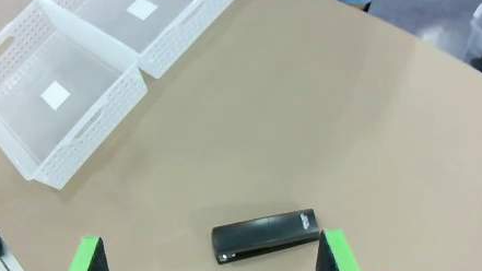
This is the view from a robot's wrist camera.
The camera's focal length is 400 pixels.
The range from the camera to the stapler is 0.402 meters.
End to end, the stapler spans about 0.114 meters.
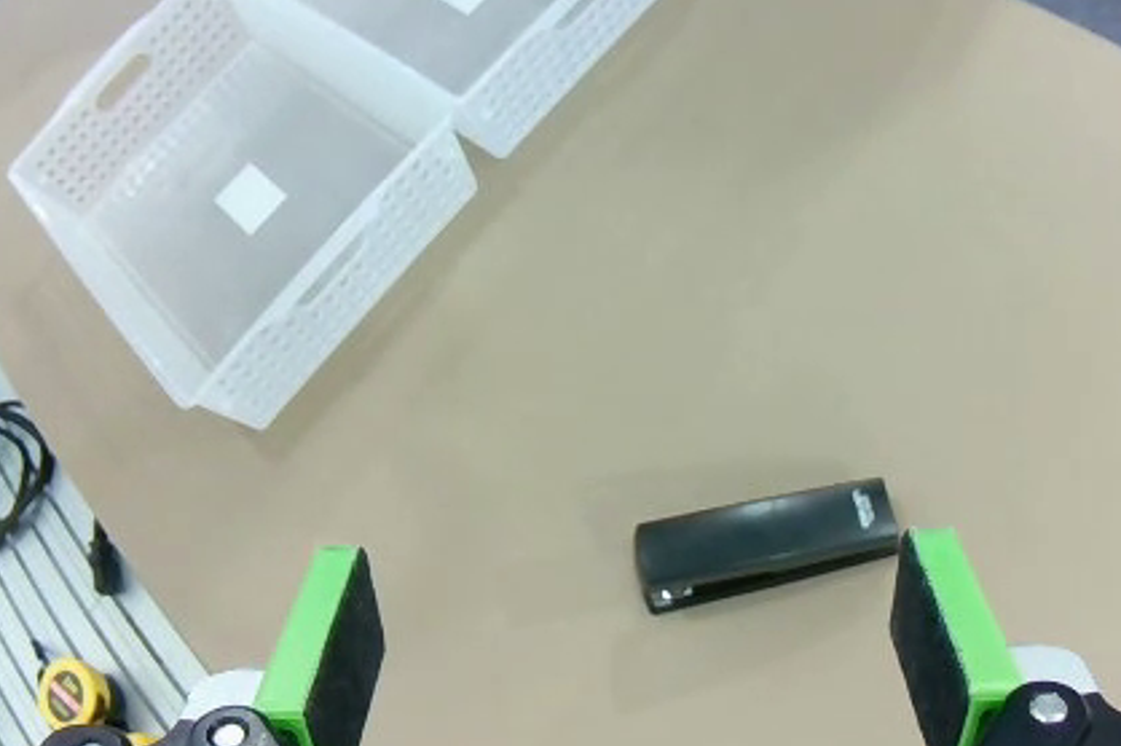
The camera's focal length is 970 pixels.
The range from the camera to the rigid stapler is 0.402 meters.
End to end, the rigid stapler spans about 0.114 meters.
